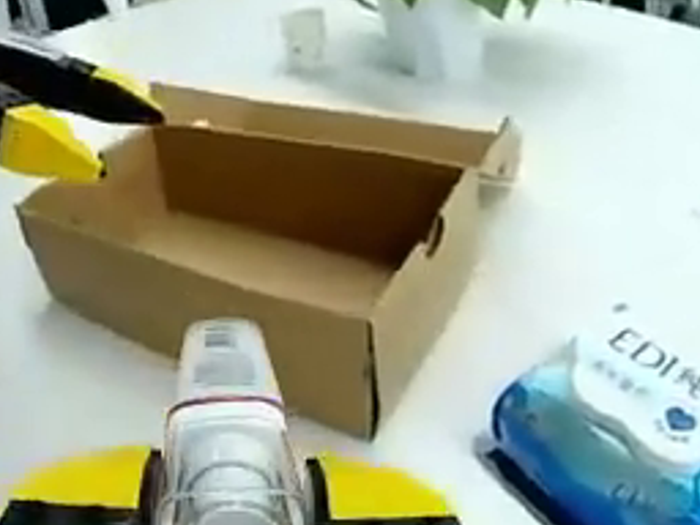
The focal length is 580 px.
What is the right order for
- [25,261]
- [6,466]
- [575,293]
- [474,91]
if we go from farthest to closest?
1. [474,91]
2. [25,261]
3. [575,293]
4. [6,466]

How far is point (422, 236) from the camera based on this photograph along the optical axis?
39.9 centimetres

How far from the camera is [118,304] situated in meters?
0.361

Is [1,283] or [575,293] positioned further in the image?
[1,283]

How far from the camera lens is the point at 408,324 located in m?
0.300

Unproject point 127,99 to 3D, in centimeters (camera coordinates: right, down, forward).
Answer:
(-11.8, -8.7, 28.4)

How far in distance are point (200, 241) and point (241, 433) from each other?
372 millimetres

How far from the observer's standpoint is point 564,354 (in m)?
0.270

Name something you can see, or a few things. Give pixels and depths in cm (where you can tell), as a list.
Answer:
- blue packs (643, 455): 21.0 cm
- clear tube (225, 485)

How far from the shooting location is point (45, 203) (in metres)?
0.391

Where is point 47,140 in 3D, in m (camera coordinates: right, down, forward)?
(-0.123, -0.048, 0.210)

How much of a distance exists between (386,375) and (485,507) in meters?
0.086

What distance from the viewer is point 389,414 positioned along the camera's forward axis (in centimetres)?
31.7

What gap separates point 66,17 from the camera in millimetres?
2129

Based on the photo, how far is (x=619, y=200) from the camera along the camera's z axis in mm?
470

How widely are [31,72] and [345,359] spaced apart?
0.729 ft

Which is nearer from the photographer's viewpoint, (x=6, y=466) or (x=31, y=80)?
(x=31, y=80)

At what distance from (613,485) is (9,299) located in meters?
0.450
